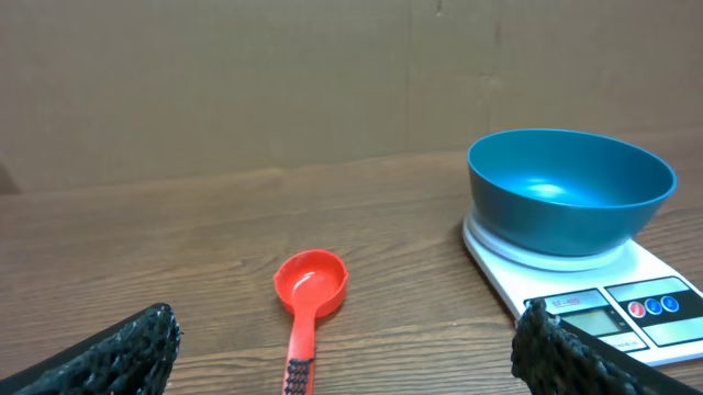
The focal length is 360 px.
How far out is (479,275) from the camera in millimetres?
345

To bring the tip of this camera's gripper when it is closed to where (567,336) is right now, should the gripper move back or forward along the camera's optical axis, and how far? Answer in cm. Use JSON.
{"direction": "back", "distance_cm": 1.8}

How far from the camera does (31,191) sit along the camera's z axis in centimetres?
58.5

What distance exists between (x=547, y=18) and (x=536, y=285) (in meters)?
0.465

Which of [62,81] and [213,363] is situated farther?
[62,81]

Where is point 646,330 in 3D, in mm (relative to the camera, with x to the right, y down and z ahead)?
(217, 98, 262)

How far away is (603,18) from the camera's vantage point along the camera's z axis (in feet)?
1.852

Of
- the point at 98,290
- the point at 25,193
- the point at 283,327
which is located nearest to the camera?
the point at 283,327

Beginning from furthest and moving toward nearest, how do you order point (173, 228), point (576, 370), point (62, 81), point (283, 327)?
point (62, 81)
point (173, 228)
point (283, 327)
point (576, 370)

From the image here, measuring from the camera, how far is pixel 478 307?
0.311m

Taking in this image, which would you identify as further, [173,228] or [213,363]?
[173,228]

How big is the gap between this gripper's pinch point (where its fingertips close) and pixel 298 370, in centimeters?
18.9

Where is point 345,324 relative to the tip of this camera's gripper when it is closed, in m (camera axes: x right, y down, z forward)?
(-0.006, 0.074, 0.210)

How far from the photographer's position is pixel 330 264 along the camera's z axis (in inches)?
13.14

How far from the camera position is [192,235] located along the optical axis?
17.23 inches

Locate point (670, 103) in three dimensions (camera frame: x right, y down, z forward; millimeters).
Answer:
(583, -174, 648)

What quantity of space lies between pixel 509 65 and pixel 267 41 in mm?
388

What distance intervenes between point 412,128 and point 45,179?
24.29 inches

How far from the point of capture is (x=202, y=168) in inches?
23.84

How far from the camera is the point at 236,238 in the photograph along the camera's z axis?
0.427 m

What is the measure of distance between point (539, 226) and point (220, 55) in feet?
1.588

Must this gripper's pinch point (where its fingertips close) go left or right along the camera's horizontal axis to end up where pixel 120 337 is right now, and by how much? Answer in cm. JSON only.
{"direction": "left", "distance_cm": 4.8}

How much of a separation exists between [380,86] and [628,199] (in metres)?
0.371

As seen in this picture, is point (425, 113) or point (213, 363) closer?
point (213, 363)

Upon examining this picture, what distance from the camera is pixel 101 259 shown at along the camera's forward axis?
40.8 centimetres

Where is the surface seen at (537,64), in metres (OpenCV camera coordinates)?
(0.306, -0.223, 0.587)

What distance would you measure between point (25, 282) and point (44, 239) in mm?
92
